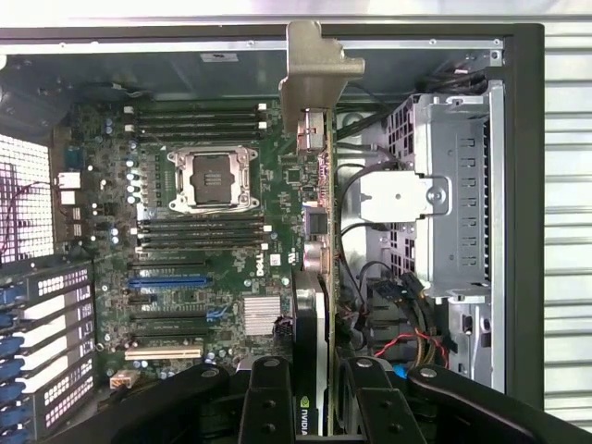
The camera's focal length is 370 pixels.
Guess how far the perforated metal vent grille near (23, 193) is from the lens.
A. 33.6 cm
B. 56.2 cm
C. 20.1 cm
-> A
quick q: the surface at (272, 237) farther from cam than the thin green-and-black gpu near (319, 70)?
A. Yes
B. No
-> A
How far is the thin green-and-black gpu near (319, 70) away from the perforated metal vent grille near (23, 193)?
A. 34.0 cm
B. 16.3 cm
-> A
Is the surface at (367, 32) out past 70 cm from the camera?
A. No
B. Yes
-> A
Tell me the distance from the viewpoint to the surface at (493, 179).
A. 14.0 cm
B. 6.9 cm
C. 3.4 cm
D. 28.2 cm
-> D
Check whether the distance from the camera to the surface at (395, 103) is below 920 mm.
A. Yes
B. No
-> A
